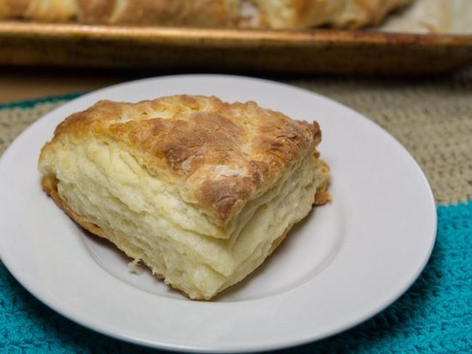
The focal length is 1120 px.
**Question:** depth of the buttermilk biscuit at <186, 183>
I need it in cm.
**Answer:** approximately 39.7 cm

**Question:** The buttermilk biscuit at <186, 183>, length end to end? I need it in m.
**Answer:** approximately 0.108 m

